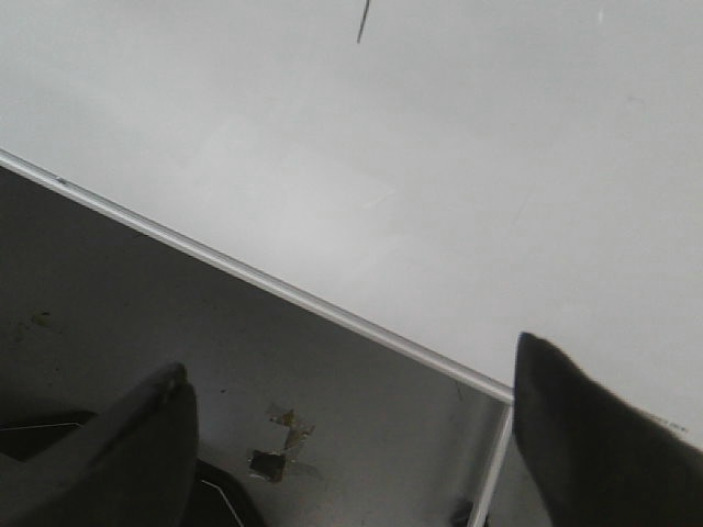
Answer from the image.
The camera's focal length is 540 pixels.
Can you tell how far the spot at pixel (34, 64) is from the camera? ~16.3 in
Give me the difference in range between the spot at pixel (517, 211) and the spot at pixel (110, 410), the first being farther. ~10.4 in
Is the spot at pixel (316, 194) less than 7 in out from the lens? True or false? false
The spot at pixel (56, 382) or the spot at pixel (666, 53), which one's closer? the spot at pixel (666, 53)
